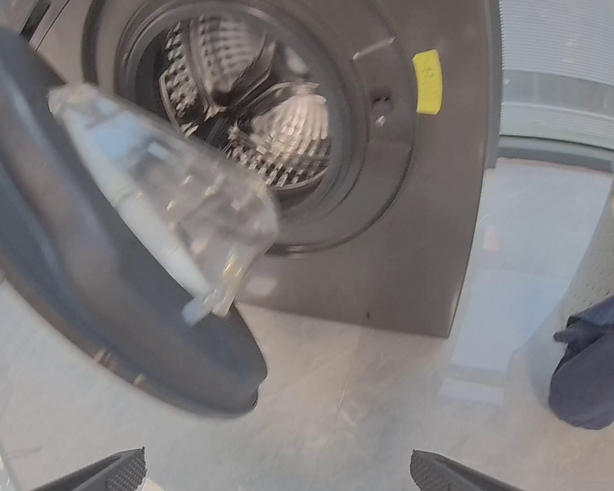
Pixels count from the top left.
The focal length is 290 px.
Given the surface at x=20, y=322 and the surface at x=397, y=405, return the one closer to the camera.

the surface at x=397, y=405

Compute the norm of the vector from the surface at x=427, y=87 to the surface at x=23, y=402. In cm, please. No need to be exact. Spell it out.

one hundred sixty-three centimetres

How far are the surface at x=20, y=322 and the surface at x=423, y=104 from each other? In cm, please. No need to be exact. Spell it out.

two hundred twenty-one centimetres

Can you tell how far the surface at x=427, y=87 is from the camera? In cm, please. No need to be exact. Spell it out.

twenty-four centimetres

